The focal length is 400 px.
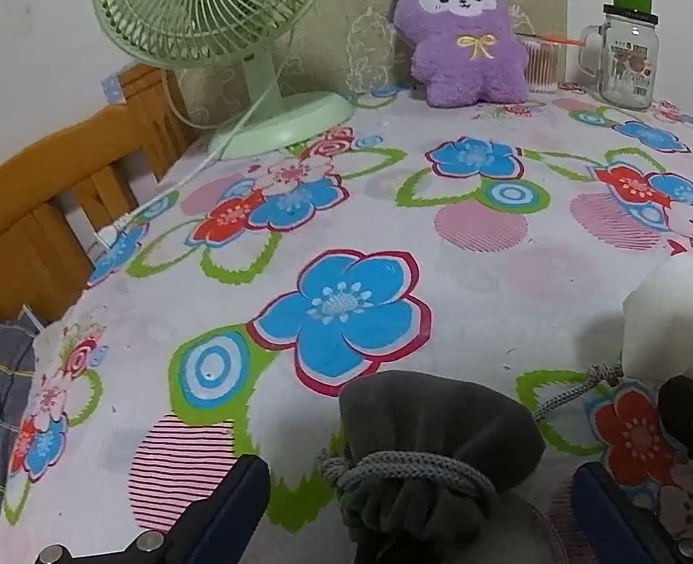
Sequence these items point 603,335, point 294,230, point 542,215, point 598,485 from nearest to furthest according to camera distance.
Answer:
point 598,485
point 603,335
point 542,215
point 294,230

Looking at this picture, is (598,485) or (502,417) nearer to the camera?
(598,485)

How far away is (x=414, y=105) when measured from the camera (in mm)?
423

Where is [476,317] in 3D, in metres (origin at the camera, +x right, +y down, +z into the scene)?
(0.055, 0.015, 0.164)

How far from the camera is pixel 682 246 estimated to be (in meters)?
0.173

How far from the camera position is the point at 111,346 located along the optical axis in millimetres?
206

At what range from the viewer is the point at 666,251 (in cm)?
17.2

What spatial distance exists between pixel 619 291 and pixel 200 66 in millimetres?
369

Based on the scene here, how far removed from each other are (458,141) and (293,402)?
0.261 meters

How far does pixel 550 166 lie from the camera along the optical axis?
0.260 meters

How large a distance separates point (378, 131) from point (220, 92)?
0.946 ft

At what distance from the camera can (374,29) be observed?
18.26 inches

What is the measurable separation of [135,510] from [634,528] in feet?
0.557

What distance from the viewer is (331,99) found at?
43.1 cm

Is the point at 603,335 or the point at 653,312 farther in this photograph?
the point at 603,335

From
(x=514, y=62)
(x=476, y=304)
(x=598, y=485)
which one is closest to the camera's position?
(x=598, y=485)

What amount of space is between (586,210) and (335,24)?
42.7 centimetres

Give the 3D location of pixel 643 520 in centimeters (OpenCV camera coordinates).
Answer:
(6.0, 4.7, 5.3)

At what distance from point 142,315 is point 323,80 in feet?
1.396

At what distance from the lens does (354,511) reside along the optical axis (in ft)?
0.279

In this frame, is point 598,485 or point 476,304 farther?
point 476,304

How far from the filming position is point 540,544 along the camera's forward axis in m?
0.089

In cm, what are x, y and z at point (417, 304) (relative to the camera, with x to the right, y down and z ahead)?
(3.2, 1.0, 17.7)
